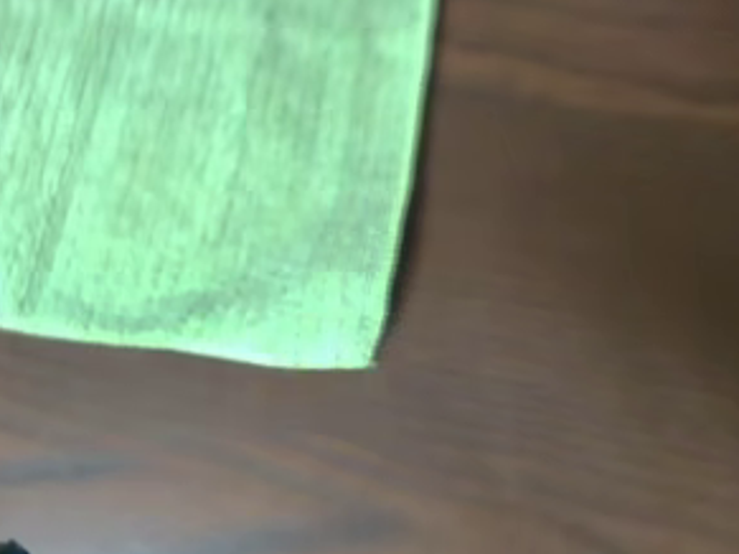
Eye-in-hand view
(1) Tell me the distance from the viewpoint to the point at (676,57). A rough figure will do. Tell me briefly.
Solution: The range from the camera to the point at (676,57) is 349 mm.
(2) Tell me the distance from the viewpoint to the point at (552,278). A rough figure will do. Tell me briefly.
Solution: The range from the camera to the point at (552,278) is 326 mm.
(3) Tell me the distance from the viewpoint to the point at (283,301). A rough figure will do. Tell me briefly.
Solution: The range from the camera to the point at (283,301) is 320 mm.
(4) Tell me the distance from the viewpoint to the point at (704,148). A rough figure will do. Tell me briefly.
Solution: The range from the camera to the point at (704,148) is 337 mm.
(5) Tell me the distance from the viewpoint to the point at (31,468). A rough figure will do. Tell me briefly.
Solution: The range from the camera to the point at (31,468) is 319 mm.
